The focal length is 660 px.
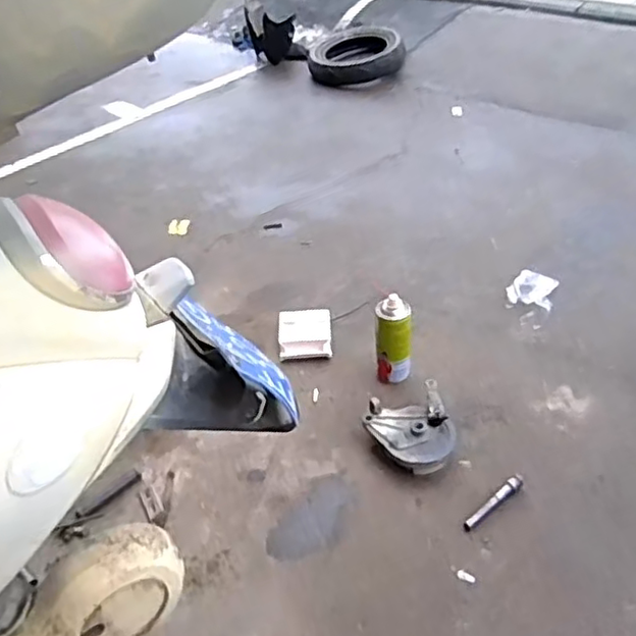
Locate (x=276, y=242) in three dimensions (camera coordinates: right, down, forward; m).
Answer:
(-0.106, -0.194, 1.700)

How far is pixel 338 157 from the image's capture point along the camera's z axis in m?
1.984

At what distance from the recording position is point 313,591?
950 mm

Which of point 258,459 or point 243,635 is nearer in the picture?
point 243,635

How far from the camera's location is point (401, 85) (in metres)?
2.417

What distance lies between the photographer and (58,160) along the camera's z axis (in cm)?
214.7

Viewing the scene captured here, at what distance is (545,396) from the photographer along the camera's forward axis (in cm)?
119.9

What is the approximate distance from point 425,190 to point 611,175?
1.580 ft

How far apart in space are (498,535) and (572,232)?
870 millimetres

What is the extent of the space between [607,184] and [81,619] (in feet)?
5.280

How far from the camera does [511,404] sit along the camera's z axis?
119.5 cm

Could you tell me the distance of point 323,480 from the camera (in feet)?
3.588

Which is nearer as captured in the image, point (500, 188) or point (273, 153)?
point (500, 188)

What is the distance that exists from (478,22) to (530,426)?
1771 mm

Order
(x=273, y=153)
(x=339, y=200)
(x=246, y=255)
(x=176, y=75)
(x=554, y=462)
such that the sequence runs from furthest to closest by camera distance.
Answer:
(x=176, y=75), (x=273, y=153), (x=339, y=200), (x=246, y=255), (x=554, y=462)

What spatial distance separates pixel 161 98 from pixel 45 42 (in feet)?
7.199

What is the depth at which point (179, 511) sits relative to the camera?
106.5 centimetres

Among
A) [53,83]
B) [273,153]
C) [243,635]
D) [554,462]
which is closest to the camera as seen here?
[53,83]

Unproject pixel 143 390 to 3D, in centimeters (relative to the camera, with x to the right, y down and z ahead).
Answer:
(-14.7, 6.1, 55.8)

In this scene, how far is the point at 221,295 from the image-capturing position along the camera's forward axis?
4.997ft

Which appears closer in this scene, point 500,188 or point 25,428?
point 25,428

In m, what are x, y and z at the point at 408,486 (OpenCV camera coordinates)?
(0.146, 0.273, 1.074)

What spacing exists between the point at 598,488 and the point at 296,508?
47.8 centimetres
